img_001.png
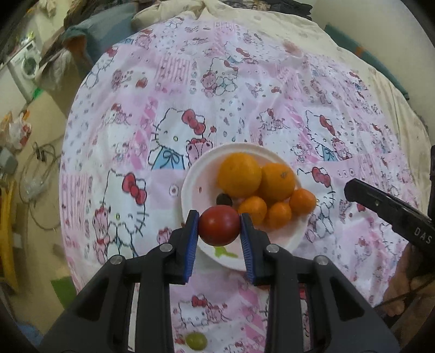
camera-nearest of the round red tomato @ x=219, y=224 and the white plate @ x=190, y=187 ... round red tomato
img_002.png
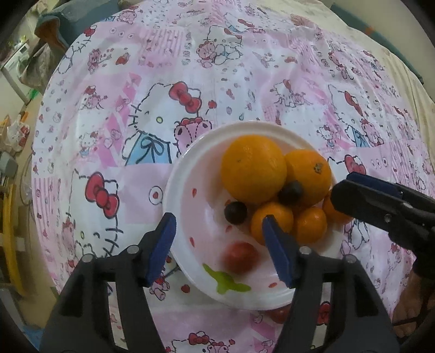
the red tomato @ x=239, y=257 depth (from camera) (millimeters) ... 142
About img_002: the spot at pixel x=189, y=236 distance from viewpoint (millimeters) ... 142
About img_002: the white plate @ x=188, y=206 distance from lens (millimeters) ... 154
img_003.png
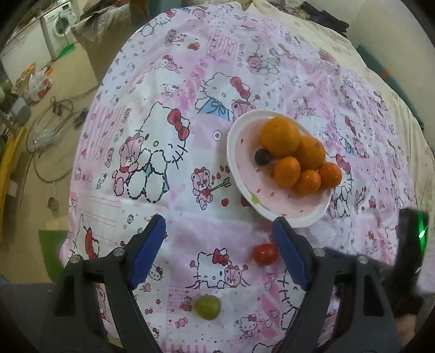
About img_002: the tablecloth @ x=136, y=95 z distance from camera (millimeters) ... 197
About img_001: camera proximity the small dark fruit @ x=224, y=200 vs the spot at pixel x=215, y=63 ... small dark fruit @ x=224, y=200
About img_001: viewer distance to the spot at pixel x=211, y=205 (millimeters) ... 242
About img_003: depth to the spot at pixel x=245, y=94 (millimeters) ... 290
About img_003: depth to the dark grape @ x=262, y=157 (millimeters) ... 238
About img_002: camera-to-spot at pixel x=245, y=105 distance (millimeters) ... 206
